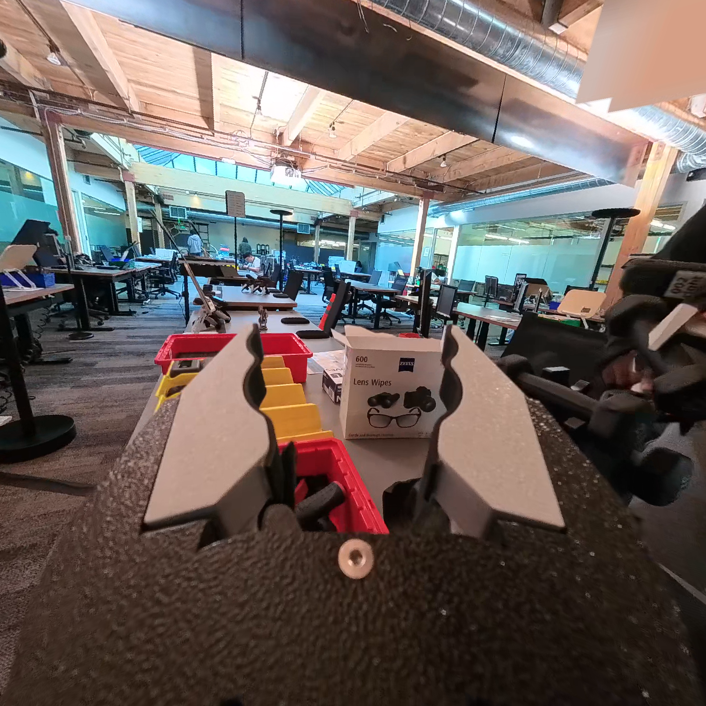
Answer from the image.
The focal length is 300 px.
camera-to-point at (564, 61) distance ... 2.21 m.
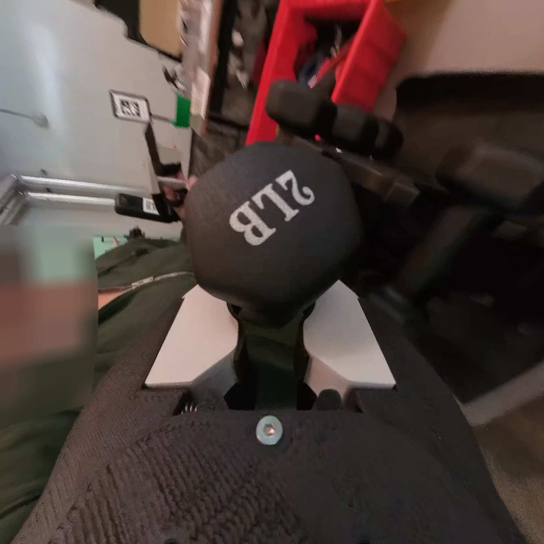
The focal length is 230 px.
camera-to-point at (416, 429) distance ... 0.05 m.
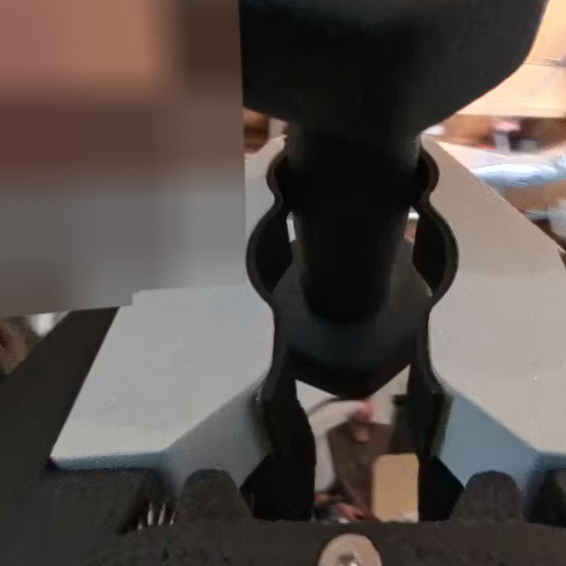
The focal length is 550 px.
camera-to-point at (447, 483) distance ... 0.59 m.
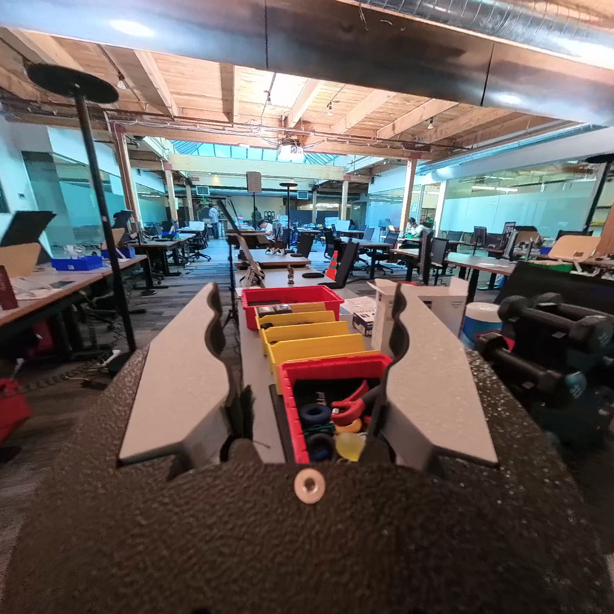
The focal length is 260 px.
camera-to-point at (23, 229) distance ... 1.42 m.
